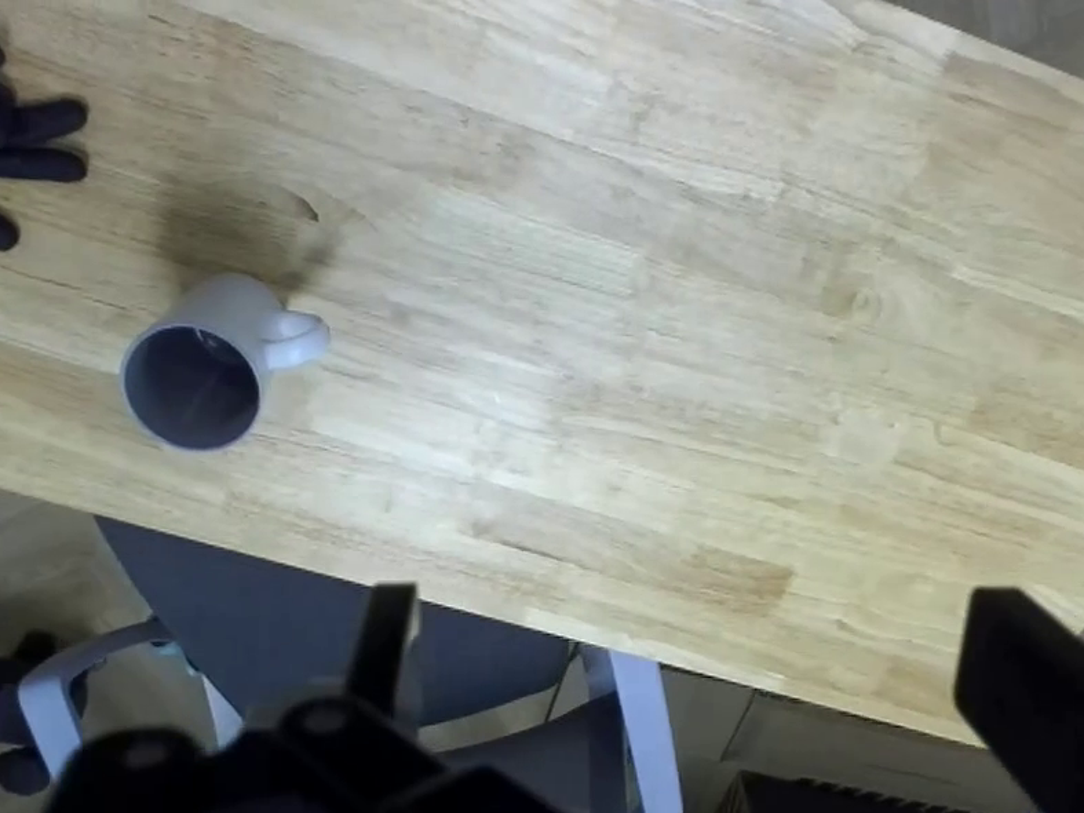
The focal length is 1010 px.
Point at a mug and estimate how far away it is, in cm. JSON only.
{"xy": [229, 335], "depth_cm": 58.8}
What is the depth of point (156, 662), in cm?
167.8
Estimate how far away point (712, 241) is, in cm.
68.9
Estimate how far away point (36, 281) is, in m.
0.698
